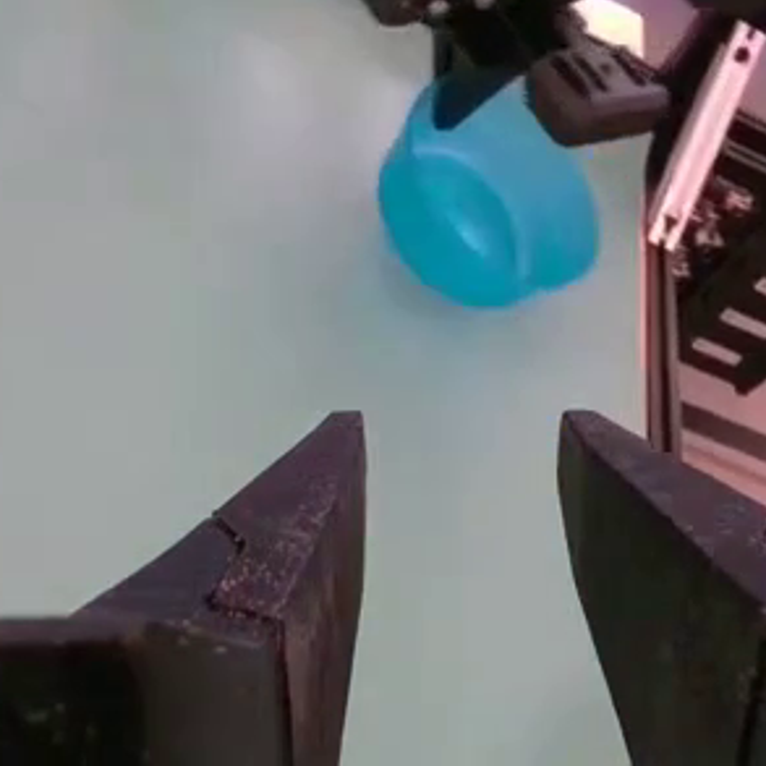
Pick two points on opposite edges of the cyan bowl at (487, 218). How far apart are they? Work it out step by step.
Physical size ≈ 11.6 cm
Edges: (385, 224), (578, 156)
Size in pixels = √((578 - 385)² + (224 - 156)²) = 205 px
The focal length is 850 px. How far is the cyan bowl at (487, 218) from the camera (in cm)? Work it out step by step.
Depth = focal length · physical size / size in pixels = 850 · 11.6 / 205 = 48.1 cm
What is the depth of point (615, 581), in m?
0.087
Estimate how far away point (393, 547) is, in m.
0.354
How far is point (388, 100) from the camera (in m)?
0.556
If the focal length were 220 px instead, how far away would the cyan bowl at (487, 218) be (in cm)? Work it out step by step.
Depth = focal length · physical size / size in pixels = 220 · 11.6 / 205 = 12.4 cm
